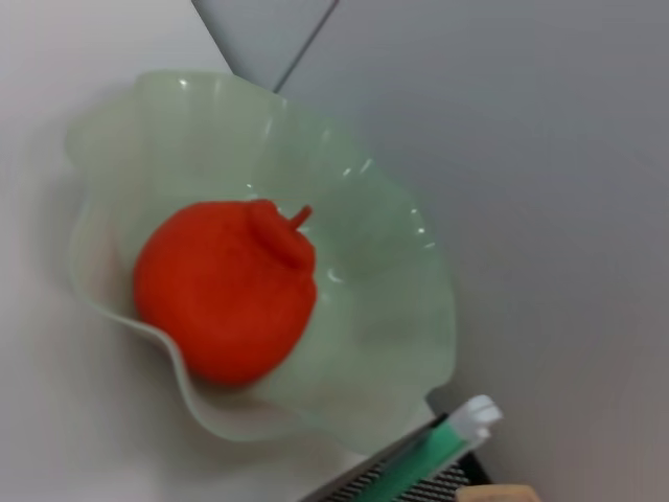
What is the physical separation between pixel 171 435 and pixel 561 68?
254 millimetres

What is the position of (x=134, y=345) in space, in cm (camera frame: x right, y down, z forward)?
(-9.6, 4.3, 29.6)

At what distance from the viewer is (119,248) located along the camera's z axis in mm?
303

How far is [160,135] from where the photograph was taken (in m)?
0.33

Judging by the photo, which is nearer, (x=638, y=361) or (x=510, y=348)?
(x=638, y=361)

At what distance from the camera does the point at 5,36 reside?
0.36 meters

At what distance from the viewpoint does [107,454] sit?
261 mm

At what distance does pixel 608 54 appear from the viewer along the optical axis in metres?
0.30

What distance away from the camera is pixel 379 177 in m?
0.39

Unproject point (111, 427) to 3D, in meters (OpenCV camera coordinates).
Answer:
(-0.097, 0.073, 0.268)

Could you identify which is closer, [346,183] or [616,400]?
[616,400]

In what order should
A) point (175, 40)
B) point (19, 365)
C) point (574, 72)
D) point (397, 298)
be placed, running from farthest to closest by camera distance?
point (175, 40) → point (397, 298) → point (574, 72) → point (19, 365)

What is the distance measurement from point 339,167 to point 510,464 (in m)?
0.21

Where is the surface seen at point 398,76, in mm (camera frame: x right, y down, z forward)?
(34, -106, 382)

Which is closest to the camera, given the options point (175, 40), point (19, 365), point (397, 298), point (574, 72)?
point (19, 365)

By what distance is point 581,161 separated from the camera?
31.9cm

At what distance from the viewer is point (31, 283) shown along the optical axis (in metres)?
0.28

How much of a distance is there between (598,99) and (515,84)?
1.73 inches

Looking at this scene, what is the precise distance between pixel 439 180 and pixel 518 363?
0.12 m

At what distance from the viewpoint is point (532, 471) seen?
14.65 inches

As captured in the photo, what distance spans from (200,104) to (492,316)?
0.20 metres

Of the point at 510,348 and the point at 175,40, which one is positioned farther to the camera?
the point at 175,40

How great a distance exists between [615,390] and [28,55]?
0.37 m
